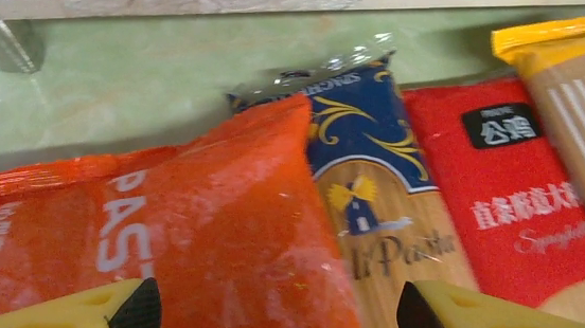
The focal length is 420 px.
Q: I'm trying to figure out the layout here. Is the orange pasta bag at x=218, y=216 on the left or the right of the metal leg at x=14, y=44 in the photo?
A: right
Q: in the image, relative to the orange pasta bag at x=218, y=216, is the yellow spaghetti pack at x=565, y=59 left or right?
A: right
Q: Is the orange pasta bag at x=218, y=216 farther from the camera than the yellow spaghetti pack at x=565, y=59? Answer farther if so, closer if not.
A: closer
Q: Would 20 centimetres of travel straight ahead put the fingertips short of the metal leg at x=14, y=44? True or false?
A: false
